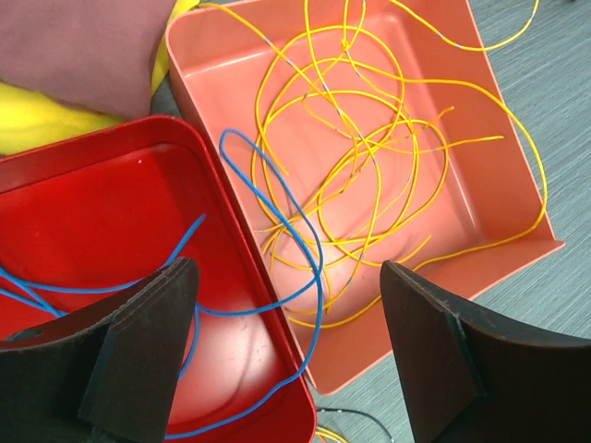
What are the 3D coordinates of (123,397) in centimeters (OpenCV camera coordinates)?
(-4.0, 4.1, 8.4)

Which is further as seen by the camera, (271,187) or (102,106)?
(271,187)

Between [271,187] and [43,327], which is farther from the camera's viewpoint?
[271,187]

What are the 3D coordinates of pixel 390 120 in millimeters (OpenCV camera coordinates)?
(70, -76, 268)

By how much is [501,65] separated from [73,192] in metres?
0.34

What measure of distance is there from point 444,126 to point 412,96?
3.4 cm

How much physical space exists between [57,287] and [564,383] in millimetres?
226

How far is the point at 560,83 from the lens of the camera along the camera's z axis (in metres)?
0.32

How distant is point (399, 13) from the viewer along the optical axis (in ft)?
0.86

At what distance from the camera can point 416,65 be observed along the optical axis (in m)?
0.27

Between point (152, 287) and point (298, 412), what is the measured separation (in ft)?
0.45

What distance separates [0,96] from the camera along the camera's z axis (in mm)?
180

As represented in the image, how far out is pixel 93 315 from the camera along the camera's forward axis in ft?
0.28

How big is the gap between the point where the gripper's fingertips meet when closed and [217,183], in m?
0.06

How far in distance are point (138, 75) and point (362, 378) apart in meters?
0.23

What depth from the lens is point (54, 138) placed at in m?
0.19

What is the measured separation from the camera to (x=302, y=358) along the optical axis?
181 millimetres

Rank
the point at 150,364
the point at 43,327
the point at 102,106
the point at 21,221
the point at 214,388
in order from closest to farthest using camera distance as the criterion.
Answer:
the point at 43,327 → the point at 150,364 → the point at 102,106 → the point at 21,221 → the point at 214,388

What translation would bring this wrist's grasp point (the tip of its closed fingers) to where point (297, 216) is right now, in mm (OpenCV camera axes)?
(4, -23, 89)

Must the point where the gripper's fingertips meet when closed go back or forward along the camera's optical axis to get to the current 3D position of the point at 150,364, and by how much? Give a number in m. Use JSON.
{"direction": "back", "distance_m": 0.050}

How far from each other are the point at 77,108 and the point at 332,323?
0.20m

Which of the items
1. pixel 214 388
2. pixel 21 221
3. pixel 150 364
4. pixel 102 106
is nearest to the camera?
pixel 150 364

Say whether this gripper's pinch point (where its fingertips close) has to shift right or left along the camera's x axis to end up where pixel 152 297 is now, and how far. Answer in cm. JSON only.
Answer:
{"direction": "left", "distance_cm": 3.7}

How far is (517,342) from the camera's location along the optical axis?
0.06 meters

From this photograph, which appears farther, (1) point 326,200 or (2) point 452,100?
(2) point 452,100

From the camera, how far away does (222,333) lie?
0.23 metres

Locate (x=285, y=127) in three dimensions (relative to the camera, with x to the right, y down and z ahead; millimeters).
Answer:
(-7, -64, 244)
